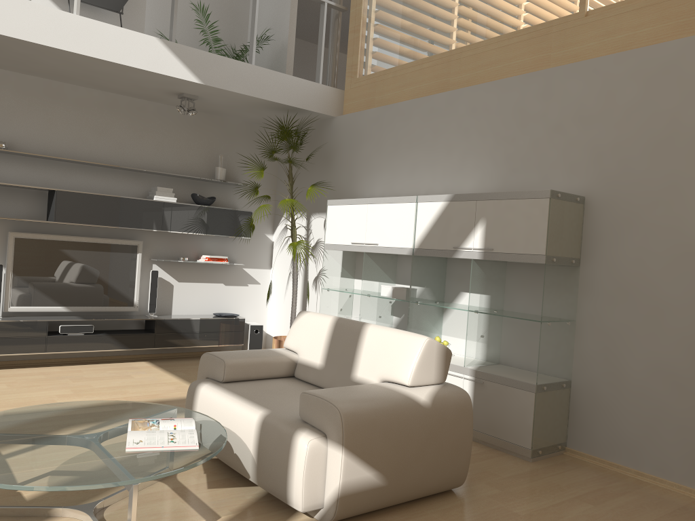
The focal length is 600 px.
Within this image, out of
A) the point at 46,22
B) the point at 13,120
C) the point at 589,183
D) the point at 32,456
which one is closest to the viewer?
the point at 32,456

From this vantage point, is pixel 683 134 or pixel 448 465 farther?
pixel 683 134

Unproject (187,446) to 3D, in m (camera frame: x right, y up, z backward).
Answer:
(-0.69, -0.80, -2.59)

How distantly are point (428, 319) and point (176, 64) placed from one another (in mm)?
3124

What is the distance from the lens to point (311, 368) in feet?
12.3

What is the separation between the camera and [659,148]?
146 inches

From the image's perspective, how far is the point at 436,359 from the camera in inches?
128

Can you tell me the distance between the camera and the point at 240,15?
8.06 metres

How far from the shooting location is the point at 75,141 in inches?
230

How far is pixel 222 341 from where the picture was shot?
21.7ft

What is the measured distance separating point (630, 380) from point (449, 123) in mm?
2494

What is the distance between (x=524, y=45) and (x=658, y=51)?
1.13m

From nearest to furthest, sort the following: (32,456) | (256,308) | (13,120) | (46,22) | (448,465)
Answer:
(32,456)
(448,465)
(46,22)
(13,120)
(256,308)

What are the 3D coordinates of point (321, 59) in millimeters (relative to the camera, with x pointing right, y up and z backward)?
(-274, 2108, -6303)

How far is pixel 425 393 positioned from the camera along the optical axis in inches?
122

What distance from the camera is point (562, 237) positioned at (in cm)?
395

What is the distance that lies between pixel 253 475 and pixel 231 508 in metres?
0.19

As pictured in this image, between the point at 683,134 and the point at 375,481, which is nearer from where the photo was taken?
the point at 375,481

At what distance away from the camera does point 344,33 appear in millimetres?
11352

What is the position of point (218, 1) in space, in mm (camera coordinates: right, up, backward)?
(-1686, 3377, -7851)

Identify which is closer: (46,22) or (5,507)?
(5,507)

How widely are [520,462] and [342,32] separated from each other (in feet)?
30.8

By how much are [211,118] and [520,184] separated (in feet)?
12.2
